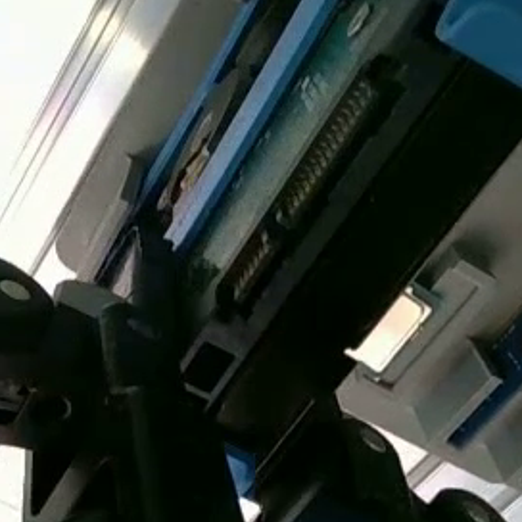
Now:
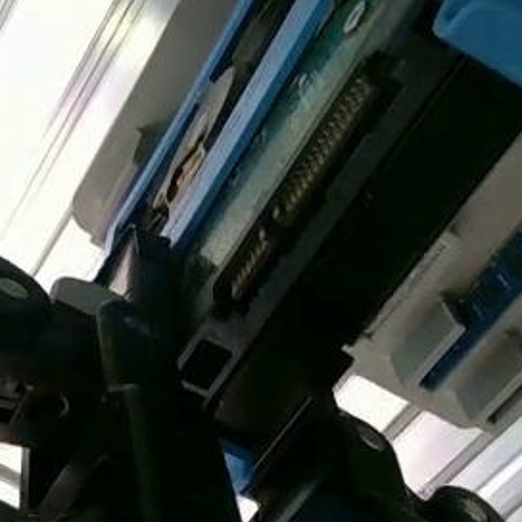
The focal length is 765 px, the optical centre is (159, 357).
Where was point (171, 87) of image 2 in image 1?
[164, 105]
